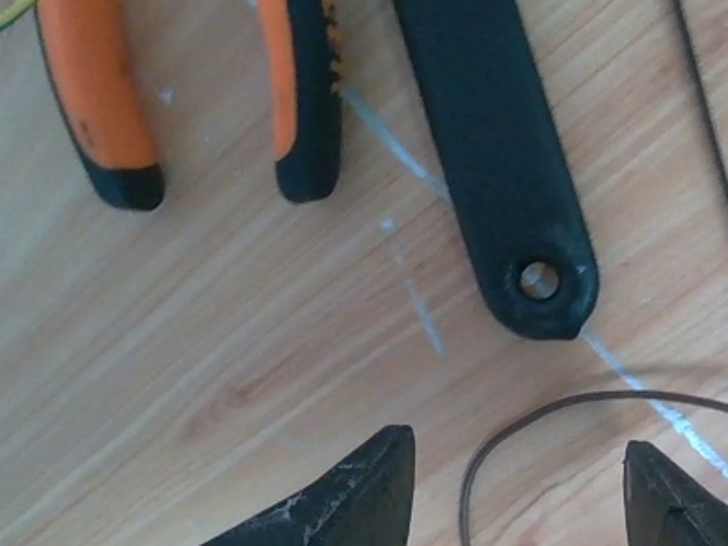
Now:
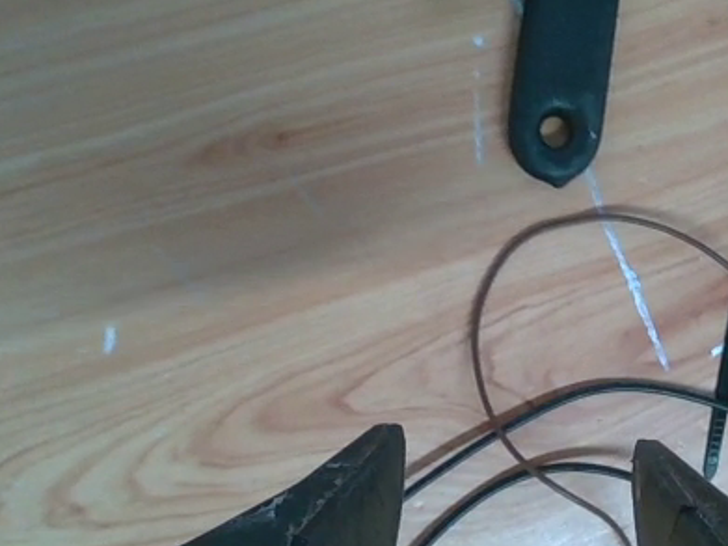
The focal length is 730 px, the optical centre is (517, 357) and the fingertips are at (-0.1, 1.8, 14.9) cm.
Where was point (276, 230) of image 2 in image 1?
[275, 478]
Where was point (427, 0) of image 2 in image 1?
[312, 212]
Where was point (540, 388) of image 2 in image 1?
out of view
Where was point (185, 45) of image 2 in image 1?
[135, 343]
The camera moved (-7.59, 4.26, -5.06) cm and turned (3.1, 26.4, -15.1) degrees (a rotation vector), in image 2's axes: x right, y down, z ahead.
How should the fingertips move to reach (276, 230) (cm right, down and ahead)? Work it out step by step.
Match in image 1: (275, 478)
Lens distortion: small
Without the rotation = (275, 478) rotated by (-3.1, -26.4, 15.1) degrees = (-251, 422)
Shift in x = -251 - 276 = -527 px
Pixels from centre = -251 - 517 = -768 px
Depth = (focal length * move right - pixels from centre * move ahead) / shift = (730 * (-7.59) - (-768) * (-5.06)) / (-527) = (-5540.7 - 3886.08) / (-527) = -9426.78 / (-527) = 17.9 cm
Right of the camera = (x - centre x) * depth / focal length = (276 - 517) * 17.9 / 730 = -5.9 cm
Down from the camera = (y - centre y) * depth / focal length = (230 - 357) * 17.9 / 730 = -3.1 cm
Offset = (right, down, depth) - fingertips = (-5.9, -3.1, 17.9) - (-0.1, 1.8, 14.9) = (-5.8, -4.9, 3.0) cm
Between the fingers? no
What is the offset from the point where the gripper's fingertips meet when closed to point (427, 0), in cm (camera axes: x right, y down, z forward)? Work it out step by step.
Match in image 1: (312, 212)
Lens distortion: small
Without the rotation = (312, 212) rotated by (-3.1, -26.4, 15.1) degrees = (-71, 106)
Shift in x = -71 - 427 = -498 px
Pixels from centre = -71 - 517 = -588 px
Depth = (focal length * move right - pixels from centre * move ahead) / shift = (730 * (-7.59) - (-588) * (-5.06)) / (-498) = (-5540.7 - 2975.28) / (-498) = -8515.98 / (-498) = 17.1 cm
Right of the camera = (x - centre x) * depth / focal length = (427 - 517) * 17.1 / 730 = -2.1 cm
Down from the camera = (y - centre y) * depth / focal length = (0 - 357) * 17.1 / 730 = -8.4 cm
Offset = (right, down, depth) - fingertips = (-2.1, -8.4, 17.1) - (-0.1, 1.8, 14.9) = (-2.0, -10.2, 2.2) cm
Between the fingers? no
